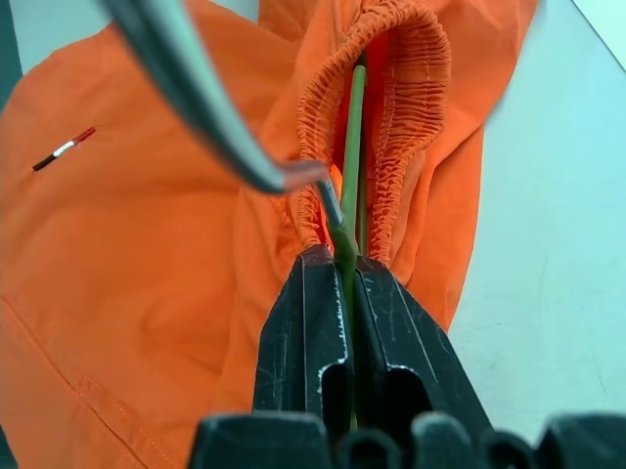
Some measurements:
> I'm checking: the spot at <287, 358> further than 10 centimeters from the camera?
No
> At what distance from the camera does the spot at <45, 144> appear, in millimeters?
226 millimeters
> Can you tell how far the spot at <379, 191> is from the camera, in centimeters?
11.9 centimeters
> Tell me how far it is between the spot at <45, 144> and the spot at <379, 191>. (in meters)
0.212 meters
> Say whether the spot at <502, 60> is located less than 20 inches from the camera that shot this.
Yes
